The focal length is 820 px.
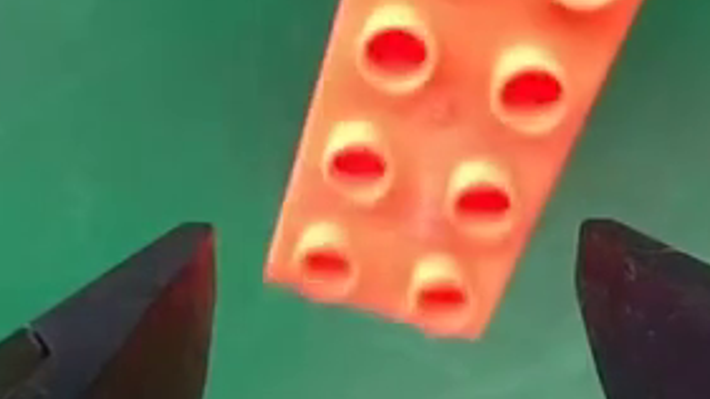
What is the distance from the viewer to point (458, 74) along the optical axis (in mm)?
99

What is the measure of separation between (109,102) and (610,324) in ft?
0.266

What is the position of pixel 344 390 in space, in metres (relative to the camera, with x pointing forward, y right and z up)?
(0.157, -0.002, -0.035)

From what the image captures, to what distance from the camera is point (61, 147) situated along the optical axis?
0.444 ft

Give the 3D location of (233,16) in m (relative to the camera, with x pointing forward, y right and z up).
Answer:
(0.119, -0.018, 0.027)

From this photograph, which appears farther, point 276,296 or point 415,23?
point 276,296

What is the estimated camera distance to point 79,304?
8.2cm

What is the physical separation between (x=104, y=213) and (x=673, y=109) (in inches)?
3.65

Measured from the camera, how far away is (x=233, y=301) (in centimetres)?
14.8

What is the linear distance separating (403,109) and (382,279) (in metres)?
0.025

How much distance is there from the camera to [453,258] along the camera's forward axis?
0.111 m

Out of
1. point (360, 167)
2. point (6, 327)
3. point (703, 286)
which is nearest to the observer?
point (703, 286)

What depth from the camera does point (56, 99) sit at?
13.0cm

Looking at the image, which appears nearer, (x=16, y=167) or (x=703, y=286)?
(x=703, y=286)

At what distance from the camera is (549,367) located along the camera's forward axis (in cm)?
14.7

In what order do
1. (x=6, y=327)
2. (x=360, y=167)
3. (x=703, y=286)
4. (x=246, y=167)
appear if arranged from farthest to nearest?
(x=6, y=327) > (x=246, y=167) > (x=360, y=167) > (x=703, y=286)

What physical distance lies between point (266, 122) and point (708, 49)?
65mm

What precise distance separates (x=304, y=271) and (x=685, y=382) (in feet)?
0.163

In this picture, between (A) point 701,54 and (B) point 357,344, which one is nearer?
(A) point 701,54

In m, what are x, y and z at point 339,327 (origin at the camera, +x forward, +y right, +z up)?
(0.149, -0.003, -0.022)

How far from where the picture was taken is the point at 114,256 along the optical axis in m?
0.146

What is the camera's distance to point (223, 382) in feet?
0.524

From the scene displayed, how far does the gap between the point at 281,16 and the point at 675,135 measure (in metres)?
0.060
